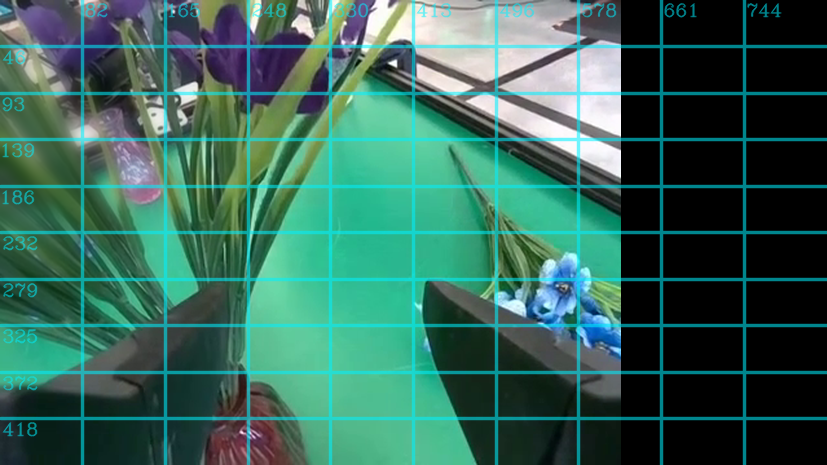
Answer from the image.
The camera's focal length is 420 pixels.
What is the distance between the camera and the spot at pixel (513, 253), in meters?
about 0.336 m
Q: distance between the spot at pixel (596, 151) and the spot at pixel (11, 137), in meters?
about 1.917 m
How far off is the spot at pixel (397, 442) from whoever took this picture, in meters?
about 0.271 m
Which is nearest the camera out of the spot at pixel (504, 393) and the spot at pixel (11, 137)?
the spot at pixel (504, 393)
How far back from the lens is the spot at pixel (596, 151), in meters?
about 1.626 m
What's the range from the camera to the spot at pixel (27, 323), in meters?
about 0.133 m
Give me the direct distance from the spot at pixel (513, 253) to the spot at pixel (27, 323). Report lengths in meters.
about 0.323 m
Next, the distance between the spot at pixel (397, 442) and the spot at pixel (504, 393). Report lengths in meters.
about 0.224 m
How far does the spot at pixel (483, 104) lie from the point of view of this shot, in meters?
about 2.005 m
